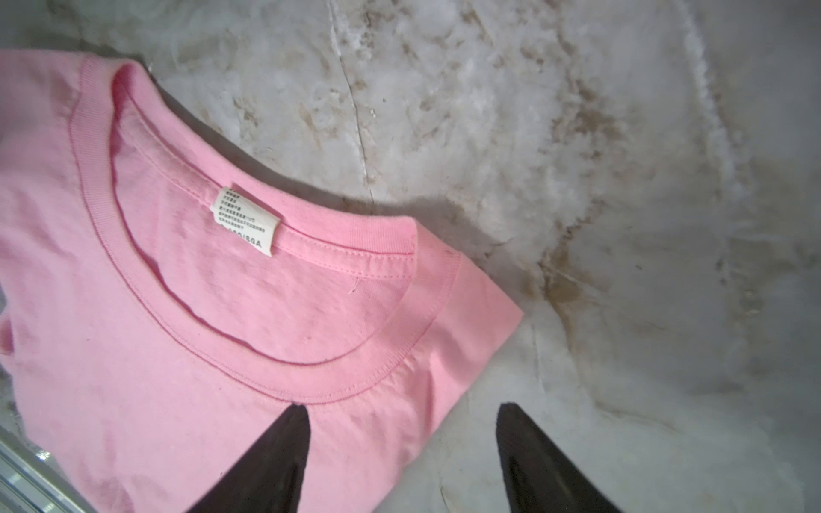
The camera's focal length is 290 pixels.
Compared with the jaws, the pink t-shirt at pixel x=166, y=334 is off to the left.
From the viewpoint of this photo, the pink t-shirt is 152 mm away.
